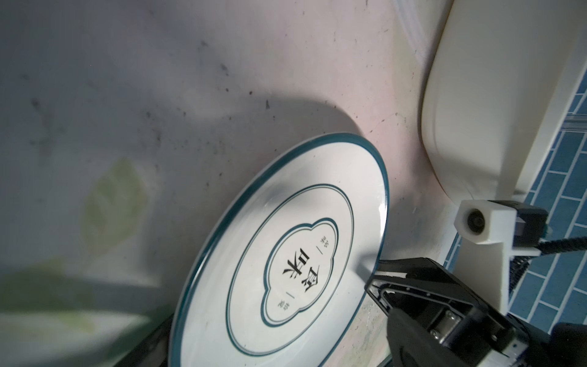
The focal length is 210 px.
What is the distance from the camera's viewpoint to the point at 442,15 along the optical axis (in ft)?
0.572

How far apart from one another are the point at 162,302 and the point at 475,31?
0.258m

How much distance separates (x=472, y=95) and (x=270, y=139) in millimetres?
165

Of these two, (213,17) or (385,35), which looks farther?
(385,35)

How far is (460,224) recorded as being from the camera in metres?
0.177

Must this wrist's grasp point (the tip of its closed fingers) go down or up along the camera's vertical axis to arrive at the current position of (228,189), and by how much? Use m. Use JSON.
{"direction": "up", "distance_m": 0.053}

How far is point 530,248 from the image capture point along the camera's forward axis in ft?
0.501

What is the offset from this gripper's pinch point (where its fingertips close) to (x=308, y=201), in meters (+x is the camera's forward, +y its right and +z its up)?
(0.028, 0.012, 0.047)

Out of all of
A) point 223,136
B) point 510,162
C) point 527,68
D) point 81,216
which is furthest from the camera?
point 510,162

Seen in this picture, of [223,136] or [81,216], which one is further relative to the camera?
[223,136]

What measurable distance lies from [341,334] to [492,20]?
26.2cm

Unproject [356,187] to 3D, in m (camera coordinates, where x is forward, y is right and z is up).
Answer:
(0.149, 0.050, 0.006)

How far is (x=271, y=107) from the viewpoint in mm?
94

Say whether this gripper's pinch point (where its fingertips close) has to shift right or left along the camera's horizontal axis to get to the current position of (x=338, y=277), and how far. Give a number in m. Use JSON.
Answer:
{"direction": "right", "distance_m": 0.044}

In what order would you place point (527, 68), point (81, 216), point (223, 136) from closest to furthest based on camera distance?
1. point (81, 216)
2. point (223, 136)
3. point (527, 68)

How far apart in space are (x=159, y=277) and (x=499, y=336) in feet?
0.785

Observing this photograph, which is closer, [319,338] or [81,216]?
[81,216]

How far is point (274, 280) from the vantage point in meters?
0.125

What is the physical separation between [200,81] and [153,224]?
52mm

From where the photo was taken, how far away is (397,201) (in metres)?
0.230

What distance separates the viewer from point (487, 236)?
0.153 metres

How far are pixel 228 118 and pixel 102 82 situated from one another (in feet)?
0.124

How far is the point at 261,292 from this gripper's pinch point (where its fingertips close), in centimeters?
2.9

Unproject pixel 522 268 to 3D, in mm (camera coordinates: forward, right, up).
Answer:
(162, 185, -52)

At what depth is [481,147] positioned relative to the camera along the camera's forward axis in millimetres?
163

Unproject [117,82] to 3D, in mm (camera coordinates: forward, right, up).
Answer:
(60, -50, 31)

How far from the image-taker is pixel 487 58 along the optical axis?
0.147 metres
